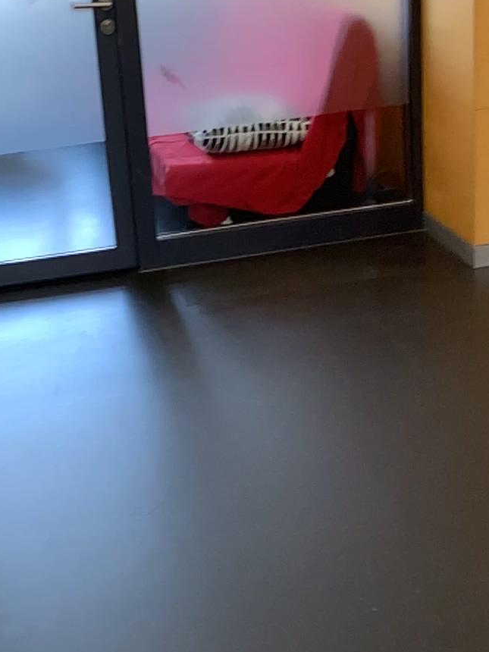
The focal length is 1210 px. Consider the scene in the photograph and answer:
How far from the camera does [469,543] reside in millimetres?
2813

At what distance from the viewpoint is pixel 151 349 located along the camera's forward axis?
12.7 feet

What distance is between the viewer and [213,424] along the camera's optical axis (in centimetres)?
339

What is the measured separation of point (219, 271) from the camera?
175 inches

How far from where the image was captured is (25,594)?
2.72 metres

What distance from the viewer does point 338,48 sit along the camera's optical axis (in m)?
4.46

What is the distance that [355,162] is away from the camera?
15.5 ft

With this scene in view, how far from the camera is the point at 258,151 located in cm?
457

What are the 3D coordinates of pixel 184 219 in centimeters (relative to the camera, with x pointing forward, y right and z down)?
(462, -23, -41)

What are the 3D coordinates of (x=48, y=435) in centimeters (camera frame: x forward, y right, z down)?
(338, -54, 30)

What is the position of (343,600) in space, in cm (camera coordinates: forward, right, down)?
(265, 21, 57)

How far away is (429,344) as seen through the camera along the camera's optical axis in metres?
3.81
